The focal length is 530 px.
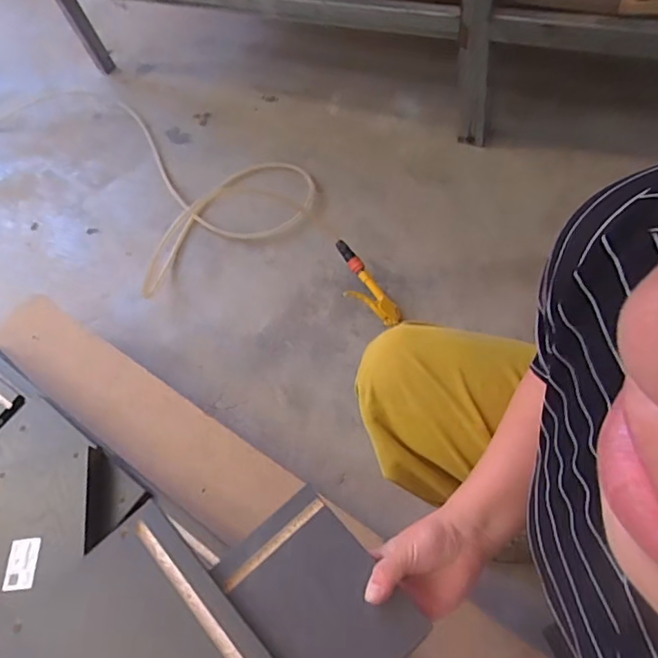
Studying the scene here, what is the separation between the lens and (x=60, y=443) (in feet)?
2.543

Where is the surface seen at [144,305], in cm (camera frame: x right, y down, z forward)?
(-41.2, -5.2, 118.0)

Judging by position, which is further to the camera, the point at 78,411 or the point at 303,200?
the point at 303,200

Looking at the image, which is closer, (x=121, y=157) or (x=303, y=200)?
(x=303, y=200)

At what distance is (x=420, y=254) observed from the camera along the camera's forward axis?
3.692ft

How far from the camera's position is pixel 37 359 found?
1.012 metres

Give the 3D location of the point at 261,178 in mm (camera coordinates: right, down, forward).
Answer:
(-165, -369, 1295)

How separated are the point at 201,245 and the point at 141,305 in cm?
19.0

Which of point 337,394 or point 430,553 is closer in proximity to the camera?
point 430,553

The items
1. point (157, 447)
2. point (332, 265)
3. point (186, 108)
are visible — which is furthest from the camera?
point (186, 108)

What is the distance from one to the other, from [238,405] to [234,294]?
26.1 cm

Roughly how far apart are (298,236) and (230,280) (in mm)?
182

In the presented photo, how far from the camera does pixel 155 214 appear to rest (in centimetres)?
130.3

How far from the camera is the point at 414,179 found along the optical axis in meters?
1.214

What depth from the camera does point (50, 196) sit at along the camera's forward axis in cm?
140.1

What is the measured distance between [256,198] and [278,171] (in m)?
0.132

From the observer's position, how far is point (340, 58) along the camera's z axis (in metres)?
1.528

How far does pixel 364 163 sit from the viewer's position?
4.162ft

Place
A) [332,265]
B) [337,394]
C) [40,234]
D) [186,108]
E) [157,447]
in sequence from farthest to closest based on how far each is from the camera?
[186,108] → [40,234] → [332,265] → [337,394] → [157,447]

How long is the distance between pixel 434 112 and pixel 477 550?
112.8 centimetres

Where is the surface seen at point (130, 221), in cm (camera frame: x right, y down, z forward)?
(-49.2, -26.8, 131.1)

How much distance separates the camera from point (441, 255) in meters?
1.112

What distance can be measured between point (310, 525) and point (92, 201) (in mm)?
1167
